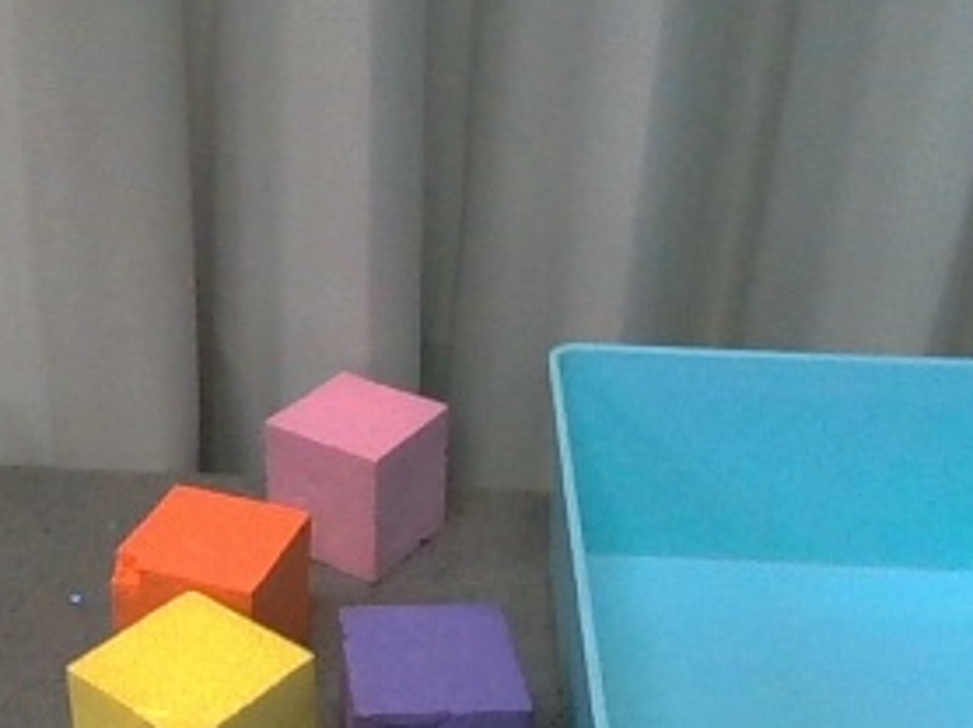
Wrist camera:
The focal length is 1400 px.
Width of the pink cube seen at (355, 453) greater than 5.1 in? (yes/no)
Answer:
No
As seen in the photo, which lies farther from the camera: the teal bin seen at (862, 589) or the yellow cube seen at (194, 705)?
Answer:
teal bin
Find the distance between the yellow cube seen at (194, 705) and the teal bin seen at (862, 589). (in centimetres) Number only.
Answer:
32.7
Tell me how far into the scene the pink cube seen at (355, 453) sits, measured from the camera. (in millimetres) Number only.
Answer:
597
